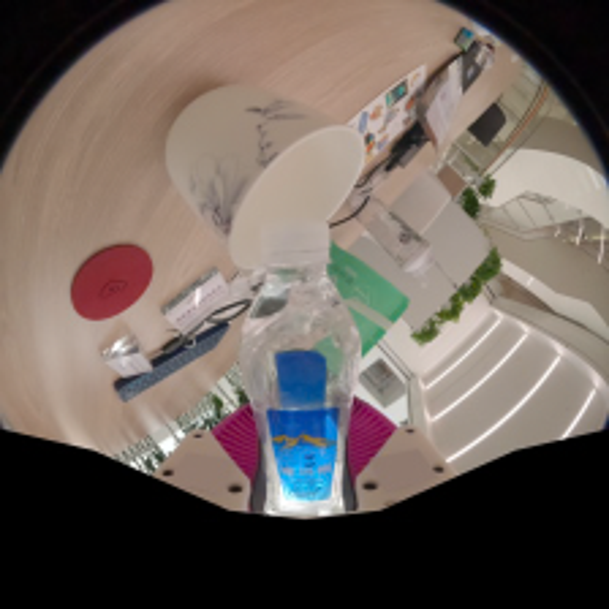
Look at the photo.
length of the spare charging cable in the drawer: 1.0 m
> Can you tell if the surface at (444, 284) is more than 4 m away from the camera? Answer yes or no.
No.
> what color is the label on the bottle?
mostly blue
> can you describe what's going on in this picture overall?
a gripper with pinkish-purple ridged fingers is holding a clear plastic bottle up near a big white cup with a dark plant design. they're over a light wood table with a flat red disc, some glasses and other small things on it. off to the right there's a bright open interior with green plants and curved strips of light.
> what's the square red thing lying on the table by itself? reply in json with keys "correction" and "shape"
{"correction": "the red thing on the table isn't square, it's round", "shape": "round"}
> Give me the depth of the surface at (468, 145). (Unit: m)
3.00
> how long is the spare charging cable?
1.0 m
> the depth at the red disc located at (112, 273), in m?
0.15
